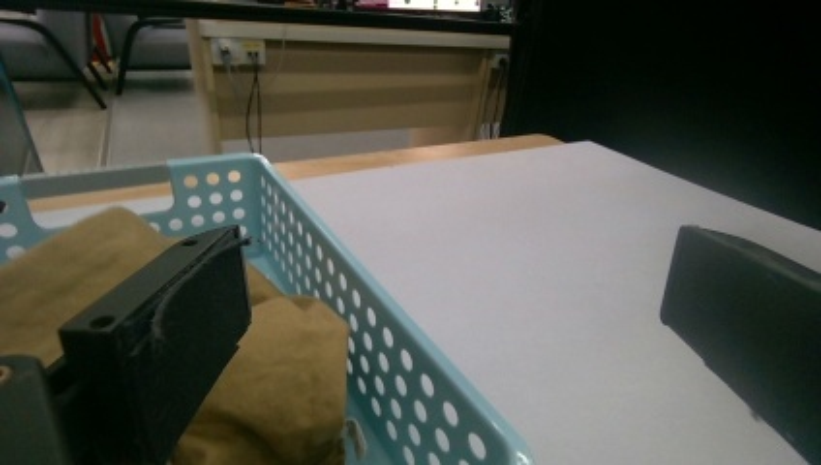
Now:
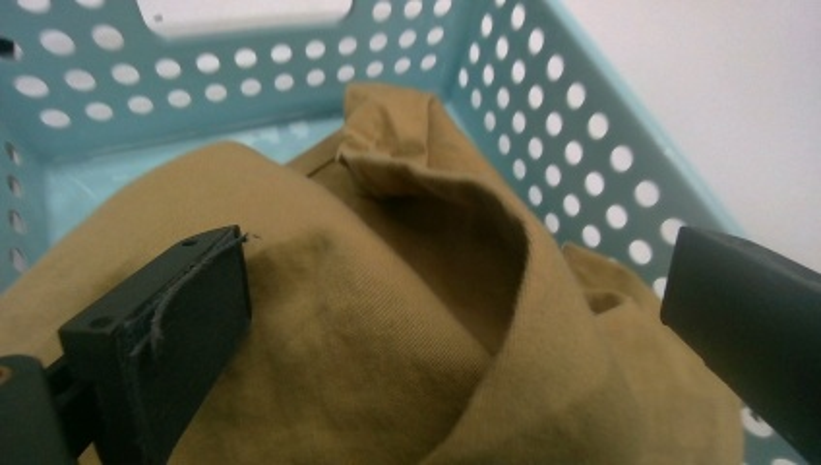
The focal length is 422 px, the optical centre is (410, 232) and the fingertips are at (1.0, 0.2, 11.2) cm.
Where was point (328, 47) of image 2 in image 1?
[162, 226]
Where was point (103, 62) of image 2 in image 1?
[2, 245]
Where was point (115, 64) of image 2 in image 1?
[10, 246]
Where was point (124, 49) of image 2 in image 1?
[17, 236]
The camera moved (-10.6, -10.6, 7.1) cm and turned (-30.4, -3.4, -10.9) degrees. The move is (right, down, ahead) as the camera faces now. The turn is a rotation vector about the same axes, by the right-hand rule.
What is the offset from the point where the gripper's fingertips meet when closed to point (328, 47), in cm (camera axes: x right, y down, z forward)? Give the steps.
Match in image 1: (162, 226)
Lens distortion: small
Corrected for the turn = (162, 226) rotated by (30.4, 3.4, 10.9) degrees = (180, -75)
Parallax in x = 180 − 328 = -148 px
Pixels from centre = 180 − 410 = -230 px
Depth = (focal length × move right − pixels from centre × move ahead) / parallax = (422 × (-10.6) − (-230) × 7.1) / (-148) = (-4473.2 − (-1633)) / (-148) = -2840.2 / (-148) = 19.2 cm
Right of the camera = (x − centre x) × depth / focal length = (328 − 410) × 19.2 / 422 = -3.7 cm
Down from the camera = (y − centre y) × depth / focal length = (47 − 232) × 19.2 / 422 = -8.4 cm
From the fingertips = (right, down, depth) − fingertips = (-3.7, -8.4, 19.2) − (1.0, 0.2, 11.2) = (-4.7, -8.6, 8.0) cm
Would the fingertips close on that exact spot? no
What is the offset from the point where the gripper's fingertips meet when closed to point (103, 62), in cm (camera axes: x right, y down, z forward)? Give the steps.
Match in image 1: (2, 245)
Lens distortion: small
Corrected for the turn = (2, 245) rotated by (30.4, 3.4, 10.9) degrees = (5, -83)
Parallax in y = -83 − 62 = -145 px
Pixels from centre = -83 − 232 = -315 px
Depth = (focal length × move down − pixels from centre × move ahead) / parallax = (422 × (-10.6) − (-315) × 7.1) / (-145) = (-4473.2 − (-2236.5)) / (-145) = -2236.7 / (-145) = 15.4 cm
Right of the camera = (x − centre x) × depth / focal length = (103 − 410) × 15.4 / 422 = -11.2 cm
Down from the camera = (y − centre y) × depth / focal length = (62 − 232) × 15.4 / 422 = -6.2 cm
From the fingertips = (right, down, depth) − fingertips = (-11.2, -6.2, 15.4) − (1.0, 0.2, 11.2) = (-12.2, -6.4, 4.2) cm
Would the fingertips close on that exact spot? no
